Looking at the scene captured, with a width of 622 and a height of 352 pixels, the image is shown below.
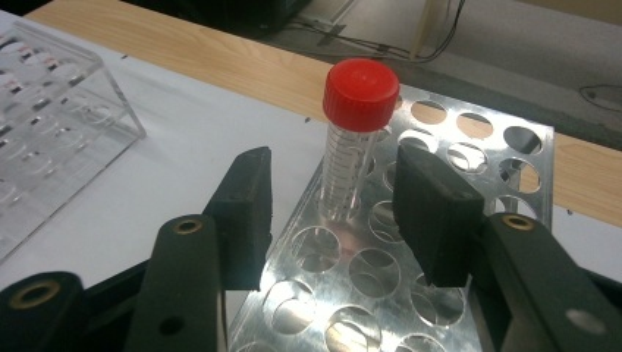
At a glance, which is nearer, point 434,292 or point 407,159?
point 407,159

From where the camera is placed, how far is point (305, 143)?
25.2 centimetres

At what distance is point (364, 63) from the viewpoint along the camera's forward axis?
9.4 cm

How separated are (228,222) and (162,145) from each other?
7.88 inches

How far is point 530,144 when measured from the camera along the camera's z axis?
0.515 feet

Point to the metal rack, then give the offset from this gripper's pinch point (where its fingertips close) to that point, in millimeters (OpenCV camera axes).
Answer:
[471, 147], offset (70, -20, 42)

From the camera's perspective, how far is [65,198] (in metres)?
0.216

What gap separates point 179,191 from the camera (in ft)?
0.739

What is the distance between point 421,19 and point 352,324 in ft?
4.919

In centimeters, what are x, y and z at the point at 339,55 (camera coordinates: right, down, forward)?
(13.3, -55.7, 146.6)

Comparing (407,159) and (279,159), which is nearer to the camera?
(407,159)

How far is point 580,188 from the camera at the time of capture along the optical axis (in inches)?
10.13

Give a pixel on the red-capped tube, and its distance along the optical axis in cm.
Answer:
(352, 147), 10.2 cm

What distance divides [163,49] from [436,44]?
149.1 cm

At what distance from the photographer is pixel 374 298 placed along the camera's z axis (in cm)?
11.4

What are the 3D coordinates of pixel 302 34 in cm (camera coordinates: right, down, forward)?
(-3.7, -69.1, 155.4)

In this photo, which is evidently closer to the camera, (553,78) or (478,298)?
(478,298)

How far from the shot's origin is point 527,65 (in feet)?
4.783
